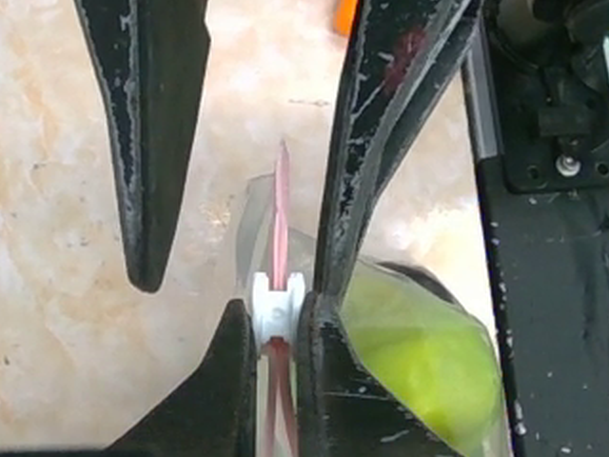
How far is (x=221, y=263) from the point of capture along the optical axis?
0.45 m

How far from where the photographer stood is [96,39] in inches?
5.74

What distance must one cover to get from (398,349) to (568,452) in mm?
171

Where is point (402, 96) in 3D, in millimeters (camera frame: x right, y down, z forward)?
(17, -23, 142)

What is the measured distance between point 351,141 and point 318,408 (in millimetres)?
62

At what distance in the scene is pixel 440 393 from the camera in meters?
0.31

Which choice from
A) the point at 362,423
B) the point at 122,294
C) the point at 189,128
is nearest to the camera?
the point at 362,423

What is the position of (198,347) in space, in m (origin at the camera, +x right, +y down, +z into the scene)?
(-0.056, 0.063, 0.437)

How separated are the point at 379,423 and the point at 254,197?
36.7 centimetres

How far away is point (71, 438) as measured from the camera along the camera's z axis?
1.378 ft

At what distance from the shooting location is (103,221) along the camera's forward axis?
1.471 feet

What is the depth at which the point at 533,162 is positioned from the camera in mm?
467

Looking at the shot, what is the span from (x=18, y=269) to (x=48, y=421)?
0.270 ft

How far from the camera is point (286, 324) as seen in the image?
5.33 inches

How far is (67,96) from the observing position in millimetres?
464

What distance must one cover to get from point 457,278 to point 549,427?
0.09 m

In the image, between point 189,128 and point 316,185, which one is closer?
point 189,128

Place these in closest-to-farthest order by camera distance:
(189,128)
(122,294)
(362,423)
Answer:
(362,423)
(189,128)
(122,294)

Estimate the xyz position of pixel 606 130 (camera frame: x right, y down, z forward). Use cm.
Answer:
(17.1, -5.6, 46.9)

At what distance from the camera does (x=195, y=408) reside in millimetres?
94

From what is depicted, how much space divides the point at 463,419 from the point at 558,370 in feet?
0.49

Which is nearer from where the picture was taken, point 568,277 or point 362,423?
point 362,423
